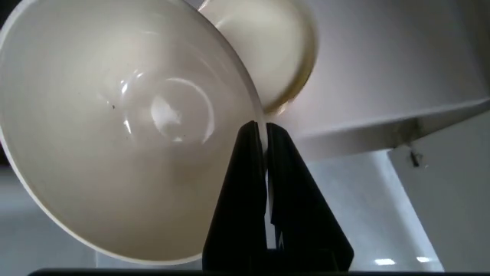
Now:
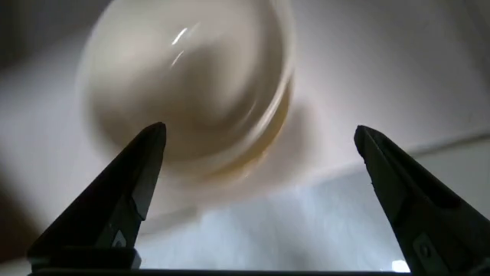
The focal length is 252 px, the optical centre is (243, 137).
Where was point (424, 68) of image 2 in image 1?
[425, 47]
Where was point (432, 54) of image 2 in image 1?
[433, 37]
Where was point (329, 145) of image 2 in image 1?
[338, 104]
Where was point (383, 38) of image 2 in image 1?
[395, 20]
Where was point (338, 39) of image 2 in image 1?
[356, 17]
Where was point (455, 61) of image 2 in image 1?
[452, 44]
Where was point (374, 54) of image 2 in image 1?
[385, 32]
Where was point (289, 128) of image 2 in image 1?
[305, 87]
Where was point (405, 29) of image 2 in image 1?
[414, 14]
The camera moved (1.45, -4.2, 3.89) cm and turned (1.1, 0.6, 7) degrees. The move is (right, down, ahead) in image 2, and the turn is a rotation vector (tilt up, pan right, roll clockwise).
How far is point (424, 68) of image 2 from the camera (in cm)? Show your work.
Match in image 1: (425, 47)
Lens distortion: small
With the camera's turn undone = (425, 47) rotated by (-1.1, -0.6, -7) degrees = (408, 32)
Shift in y = 32 − 68 = -36 px
Pixels from centre = 32 − 137 = -105 px
Depth = (focal length × move down − pixels from centre × move ahead) / shift = (252 × (-4.2) − (-105) × 3.89) / (-36) = (-1058.4 − (-408.45)) / (-36) = -649.95 / (-36) = 18.1 cm
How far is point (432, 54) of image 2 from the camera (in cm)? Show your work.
Match in image 1: (433, 37)
Lens distortion: small
With the camera's turn undone = (433, 37) rotated by (-1.1, -0.6, -7) degrees = (414, 21)
Shift in y = 21 − 54 = -33 px
Pixels from centre = 21 − 137 = -116 px
Depth = (focal length × move down − pixels from centre × move ahead) / shift = (252 × (-4.2) − (-116) × 3.89) / (-33) = (-1058.4 − (-451.24)) / (-33) = -607.16 / (-33) = 18.4 cm
